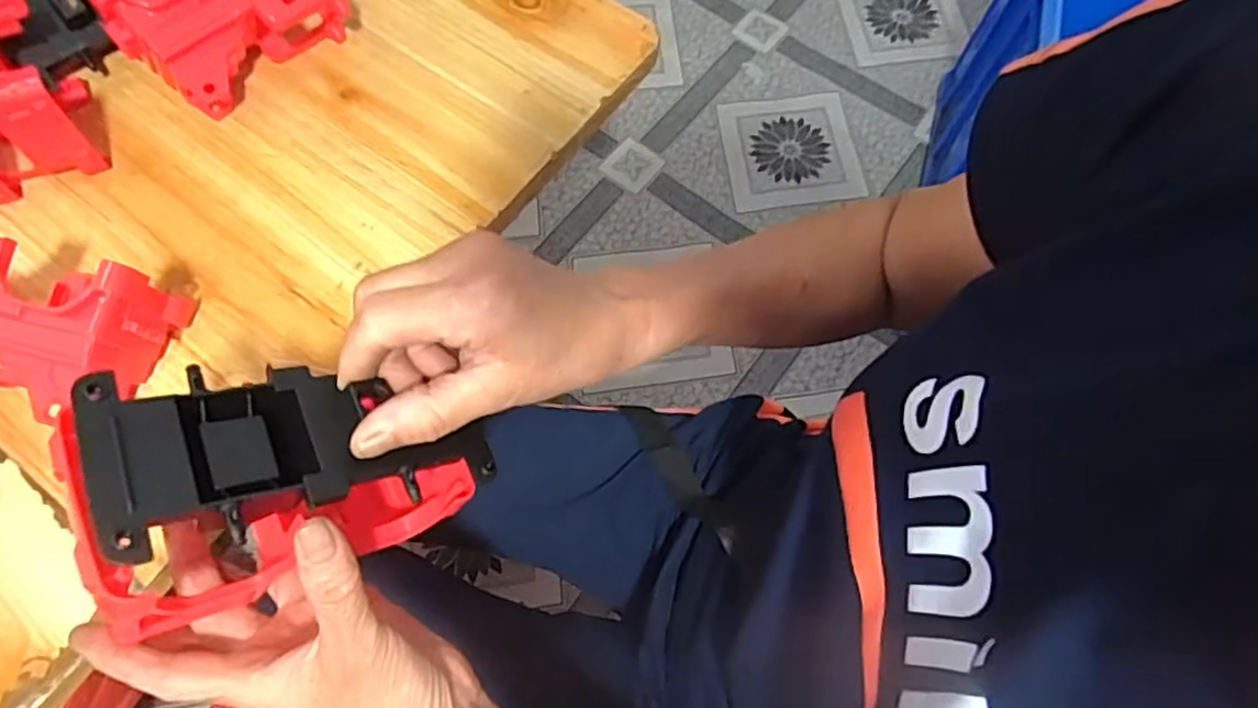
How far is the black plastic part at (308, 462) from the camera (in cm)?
27.6
